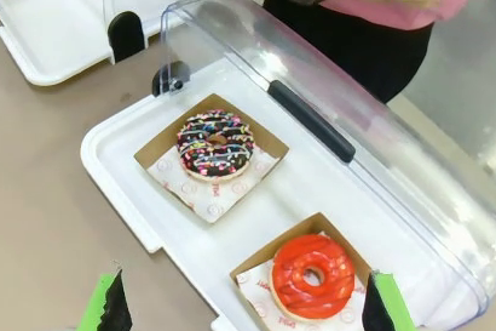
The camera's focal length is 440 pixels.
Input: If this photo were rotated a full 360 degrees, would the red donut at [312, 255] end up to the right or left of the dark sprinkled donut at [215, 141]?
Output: Right
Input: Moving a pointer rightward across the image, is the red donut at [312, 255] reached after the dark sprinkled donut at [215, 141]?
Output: Yes
